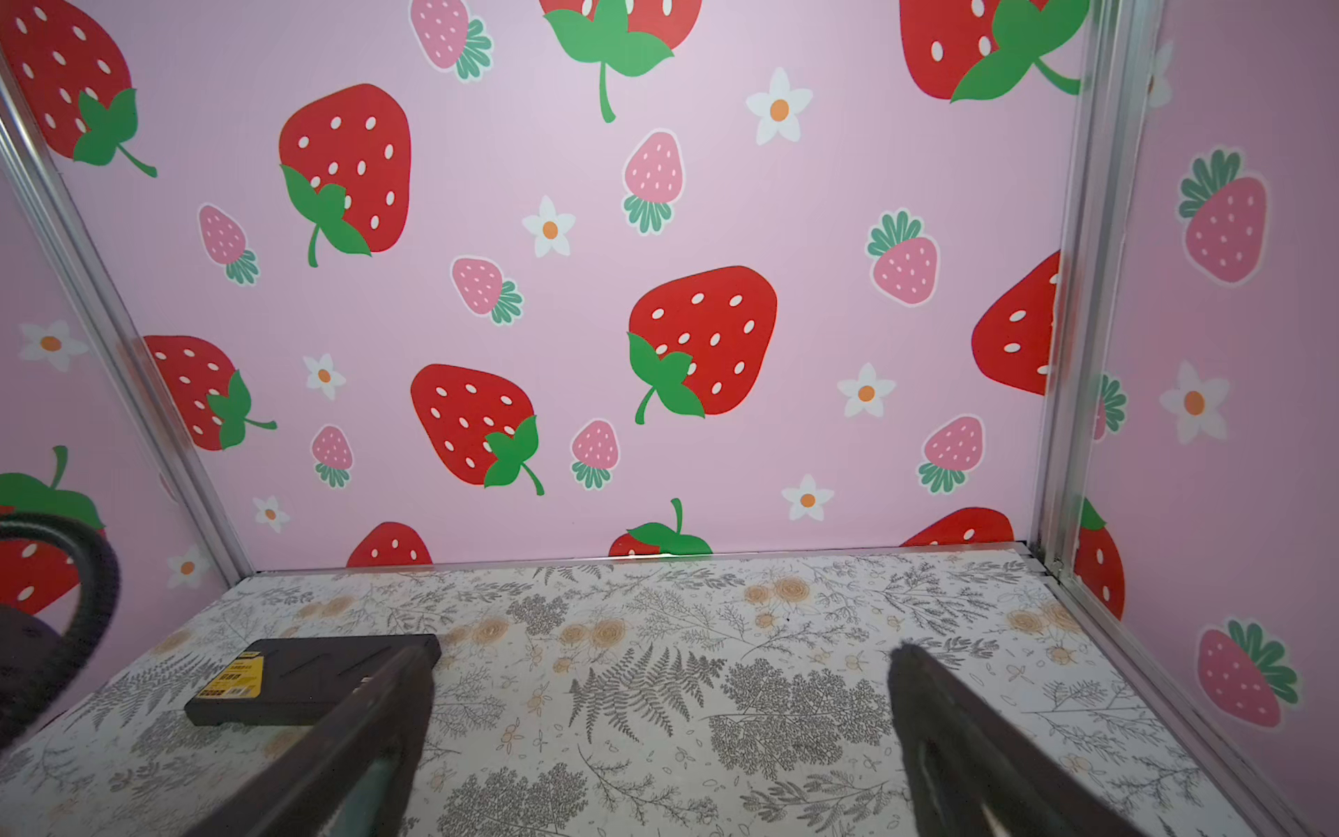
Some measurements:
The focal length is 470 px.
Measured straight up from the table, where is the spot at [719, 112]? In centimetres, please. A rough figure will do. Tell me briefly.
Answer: Its height is 49 centimeters.
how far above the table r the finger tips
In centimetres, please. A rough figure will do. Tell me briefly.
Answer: I'd estimate 31 centimeters.
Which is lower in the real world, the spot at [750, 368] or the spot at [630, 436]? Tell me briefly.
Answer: It's the spot at [630, 436].
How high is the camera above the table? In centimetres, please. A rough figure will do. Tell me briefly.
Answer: The camera is at 39 centimeters.
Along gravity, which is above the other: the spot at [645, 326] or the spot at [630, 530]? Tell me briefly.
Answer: It's the spot at [645, 326].
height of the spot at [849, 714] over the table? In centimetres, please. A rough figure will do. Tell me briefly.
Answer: It's 0 centimeters up.
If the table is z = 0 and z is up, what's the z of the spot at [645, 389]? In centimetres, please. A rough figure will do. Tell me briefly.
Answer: It's 21 centimeters up.
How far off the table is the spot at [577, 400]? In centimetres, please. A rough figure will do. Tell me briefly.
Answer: Its height is 21 centimeters.
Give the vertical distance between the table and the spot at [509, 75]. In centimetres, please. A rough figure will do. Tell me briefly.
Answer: It's 56 centimeters up.
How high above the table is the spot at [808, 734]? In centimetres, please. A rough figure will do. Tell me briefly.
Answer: It's 0 centimeters up.
